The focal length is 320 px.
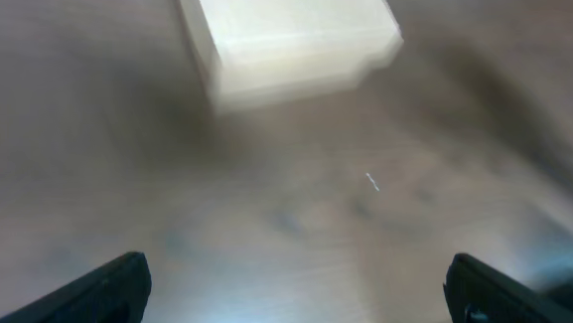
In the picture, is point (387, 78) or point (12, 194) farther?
point (387, 78)

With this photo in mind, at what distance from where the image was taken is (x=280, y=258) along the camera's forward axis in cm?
33.5

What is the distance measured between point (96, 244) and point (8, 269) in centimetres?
6.4

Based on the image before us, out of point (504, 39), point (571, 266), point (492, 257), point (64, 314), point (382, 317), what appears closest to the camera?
point (64, 314)

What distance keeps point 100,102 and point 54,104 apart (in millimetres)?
40

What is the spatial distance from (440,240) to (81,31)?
47.5cm

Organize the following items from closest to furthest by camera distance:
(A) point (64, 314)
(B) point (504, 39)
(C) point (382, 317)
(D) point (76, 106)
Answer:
(A) point (64, 314), (D) point (76, 106), (C) point (382, 317), (B) point (504, 39)

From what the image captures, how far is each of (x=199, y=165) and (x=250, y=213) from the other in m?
0.073

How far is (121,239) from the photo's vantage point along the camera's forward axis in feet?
0.982

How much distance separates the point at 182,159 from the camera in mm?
335

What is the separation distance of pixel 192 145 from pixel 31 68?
170 millimetres

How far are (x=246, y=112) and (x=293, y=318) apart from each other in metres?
0.223

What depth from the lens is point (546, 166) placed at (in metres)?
0.489

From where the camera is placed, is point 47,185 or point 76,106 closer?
point 47,185

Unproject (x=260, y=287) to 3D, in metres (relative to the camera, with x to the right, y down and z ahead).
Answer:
(-0.025, 0.125, 0.321)

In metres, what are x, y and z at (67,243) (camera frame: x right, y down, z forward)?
(-0.192, 0.072, 0.286)

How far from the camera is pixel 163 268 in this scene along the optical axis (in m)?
0.302

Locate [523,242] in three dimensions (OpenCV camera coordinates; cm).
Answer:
(32.8, 11.1, 43.4)

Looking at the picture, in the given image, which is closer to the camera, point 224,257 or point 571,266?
point 224,257

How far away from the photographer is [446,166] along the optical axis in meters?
0.431

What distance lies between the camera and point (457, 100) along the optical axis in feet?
1.550

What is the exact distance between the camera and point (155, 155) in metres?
0.328

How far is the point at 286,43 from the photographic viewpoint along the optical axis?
0.283 meters
